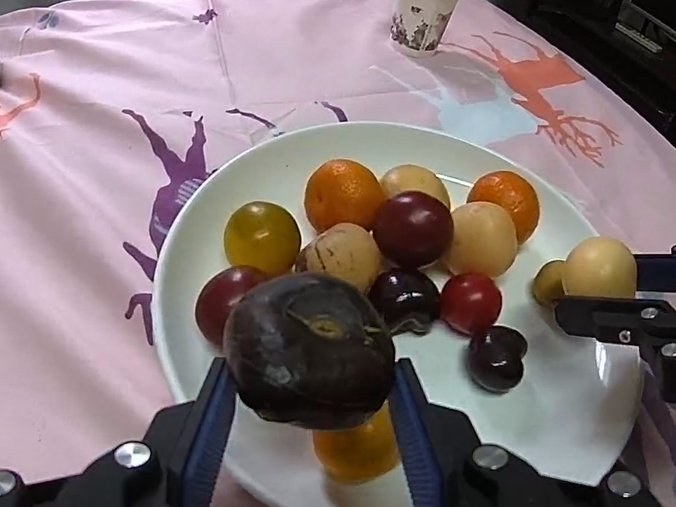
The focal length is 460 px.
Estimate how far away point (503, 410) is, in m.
0.200
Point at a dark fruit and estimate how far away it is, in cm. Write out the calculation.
Position in the image: (310, 351)
Endpoints: (223, 351), (395, 351)
Apparent span = 395 - 223 = 172 px
Actual span ~ 4.1 cm
Distance = focal length * actual span / apparent span = 460 * 4.1 / 172 = 11.0 cm
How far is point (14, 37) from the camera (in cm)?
44.8
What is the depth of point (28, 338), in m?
0.210
